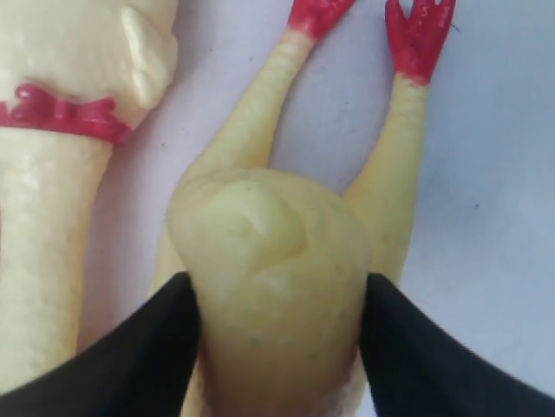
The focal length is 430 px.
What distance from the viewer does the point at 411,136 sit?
160mm

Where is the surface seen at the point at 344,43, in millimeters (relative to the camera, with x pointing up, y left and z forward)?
(64, -30, 189)

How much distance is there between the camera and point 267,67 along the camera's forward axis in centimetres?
17.3

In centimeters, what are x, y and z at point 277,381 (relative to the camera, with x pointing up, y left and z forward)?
(-4.2, 0.0, 9.3)

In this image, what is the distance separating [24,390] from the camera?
0.065 metres

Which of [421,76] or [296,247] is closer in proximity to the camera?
[296,247]

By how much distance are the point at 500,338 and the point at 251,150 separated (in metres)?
0.118

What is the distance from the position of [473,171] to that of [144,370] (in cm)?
14.9

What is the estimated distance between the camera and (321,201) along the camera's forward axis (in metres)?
0.110

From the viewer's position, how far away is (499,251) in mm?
169

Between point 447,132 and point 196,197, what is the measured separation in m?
0.117

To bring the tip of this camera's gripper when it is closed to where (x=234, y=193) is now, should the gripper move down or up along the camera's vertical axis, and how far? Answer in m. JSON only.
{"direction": "up", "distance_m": 0.031}

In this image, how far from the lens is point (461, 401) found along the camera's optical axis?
6.3cm

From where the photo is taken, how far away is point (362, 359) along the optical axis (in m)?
0.113

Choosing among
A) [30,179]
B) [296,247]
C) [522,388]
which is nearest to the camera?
[522,388]

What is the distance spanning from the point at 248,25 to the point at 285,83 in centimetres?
4.1

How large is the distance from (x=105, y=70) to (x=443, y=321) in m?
0.152

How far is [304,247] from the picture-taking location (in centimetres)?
9.8

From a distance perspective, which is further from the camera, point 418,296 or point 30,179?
point 418,296

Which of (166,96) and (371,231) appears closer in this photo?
(371,231)

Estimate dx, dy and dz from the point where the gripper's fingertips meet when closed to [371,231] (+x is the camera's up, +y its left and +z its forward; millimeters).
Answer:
(18, -29, 18)

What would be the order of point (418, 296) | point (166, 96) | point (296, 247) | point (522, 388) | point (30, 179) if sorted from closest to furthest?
point (522, 388)
point (296, 247)
point (30, 179)
point (418, 296)
point (166, 96)

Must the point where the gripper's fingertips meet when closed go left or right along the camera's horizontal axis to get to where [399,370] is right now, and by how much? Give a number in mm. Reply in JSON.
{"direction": "right", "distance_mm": 23}

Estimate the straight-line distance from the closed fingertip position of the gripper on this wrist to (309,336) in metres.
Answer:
0.027

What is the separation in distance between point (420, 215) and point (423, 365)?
106 millimetres

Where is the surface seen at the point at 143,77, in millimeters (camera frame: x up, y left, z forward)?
(39, 46, 149)

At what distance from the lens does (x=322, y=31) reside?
0.182 meters
